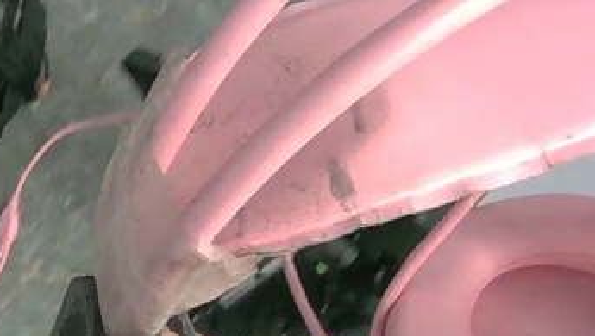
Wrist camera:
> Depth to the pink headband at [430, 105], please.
The camera is 11.2 cm from the pink headband at [430, 105].
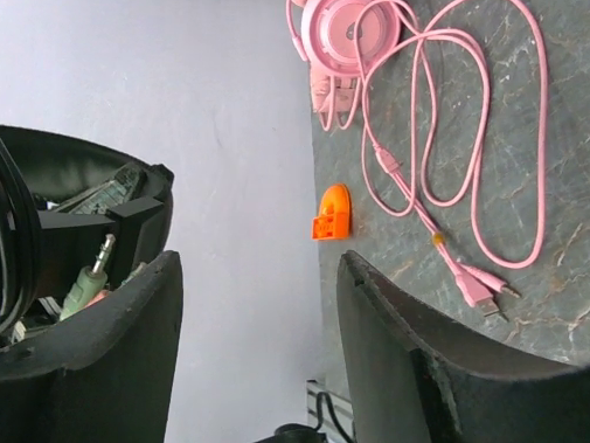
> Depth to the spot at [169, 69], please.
The camera is 85.6 cm from the spot at [169, 69].
